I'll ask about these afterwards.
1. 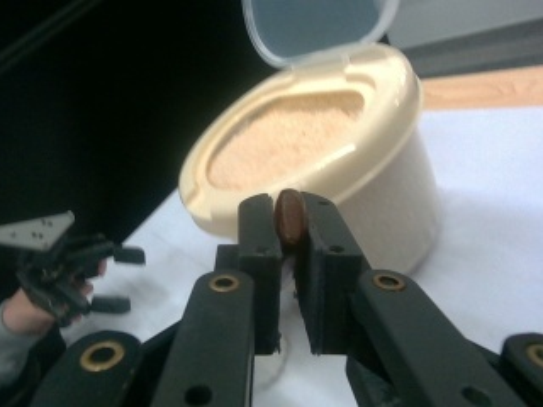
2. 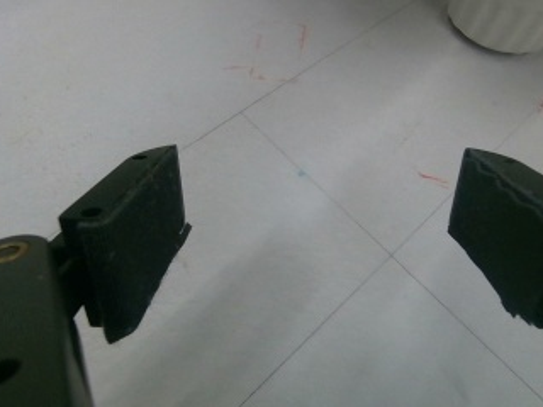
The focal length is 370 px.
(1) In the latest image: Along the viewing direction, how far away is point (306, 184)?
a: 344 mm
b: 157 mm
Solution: b
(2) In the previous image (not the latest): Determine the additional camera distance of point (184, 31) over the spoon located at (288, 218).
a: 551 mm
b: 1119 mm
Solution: b
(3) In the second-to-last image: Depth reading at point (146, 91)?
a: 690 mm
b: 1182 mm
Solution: b
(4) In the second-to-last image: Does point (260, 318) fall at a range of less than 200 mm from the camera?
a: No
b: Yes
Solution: b
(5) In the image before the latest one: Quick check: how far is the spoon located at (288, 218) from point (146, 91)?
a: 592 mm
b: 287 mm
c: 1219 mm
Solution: c
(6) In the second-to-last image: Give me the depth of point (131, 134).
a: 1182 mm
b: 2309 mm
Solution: a
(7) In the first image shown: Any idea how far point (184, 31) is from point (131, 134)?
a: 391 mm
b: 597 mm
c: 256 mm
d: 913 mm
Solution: a
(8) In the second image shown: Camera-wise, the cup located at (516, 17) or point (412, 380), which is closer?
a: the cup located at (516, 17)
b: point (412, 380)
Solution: b
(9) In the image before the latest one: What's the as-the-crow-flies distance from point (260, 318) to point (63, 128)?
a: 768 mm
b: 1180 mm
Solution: b
